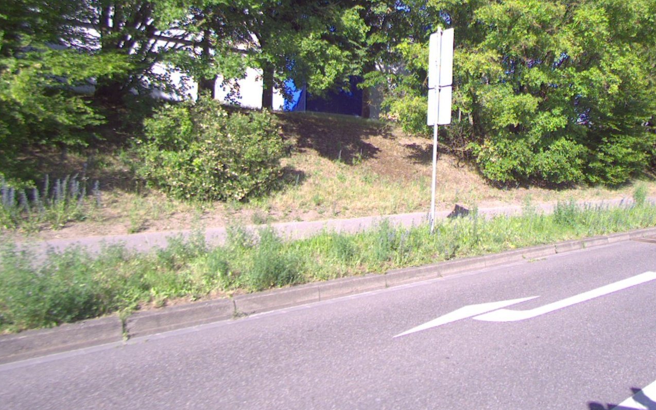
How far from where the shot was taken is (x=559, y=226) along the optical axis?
31.7 ft

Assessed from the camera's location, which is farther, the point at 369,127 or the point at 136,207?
the point at 369,127

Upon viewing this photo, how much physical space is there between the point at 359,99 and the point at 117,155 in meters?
29.6

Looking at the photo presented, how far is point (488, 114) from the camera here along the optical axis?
53.6 feet

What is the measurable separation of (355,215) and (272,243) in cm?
438

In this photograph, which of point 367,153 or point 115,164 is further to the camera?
point 367,153

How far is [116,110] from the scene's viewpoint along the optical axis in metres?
13.3

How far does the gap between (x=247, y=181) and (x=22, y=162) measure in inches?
159

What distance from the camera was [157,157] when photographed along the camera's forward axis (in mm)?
10373

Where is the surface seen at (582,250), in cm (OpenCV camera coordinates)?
(453, 78, 886)

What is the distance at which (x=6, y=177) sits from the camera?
332 inches

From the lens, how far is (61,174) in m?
10.2

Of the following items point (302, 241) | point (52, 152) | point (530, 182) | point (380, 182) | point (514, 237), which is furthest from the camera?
point (530, 182)

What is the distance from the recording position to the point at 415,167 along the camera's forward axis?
1611cm

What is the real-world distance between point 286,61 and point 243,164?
117 inches

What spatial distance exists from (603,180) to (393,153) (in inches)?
384

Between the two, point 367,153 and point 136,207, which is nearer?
point 136,207

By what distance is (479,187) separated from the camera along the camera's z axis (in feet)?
52.8

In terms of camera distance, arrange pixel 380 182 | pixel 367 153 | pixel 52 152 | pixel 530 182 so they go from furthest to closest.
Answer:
pixel 530 182 → pixel 367 153 → pixel 380 182 → pixel 52 152

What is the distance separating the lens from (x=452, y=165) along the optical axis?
17452 mm

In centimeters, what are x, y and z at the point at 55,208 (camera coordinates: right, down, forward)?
(-445, 3, 882)

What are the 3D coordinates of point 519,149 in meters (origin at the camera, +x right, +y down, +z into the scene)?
(6.30, -1.73, 16.23)

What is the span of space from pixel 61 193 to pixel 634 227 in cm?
1121
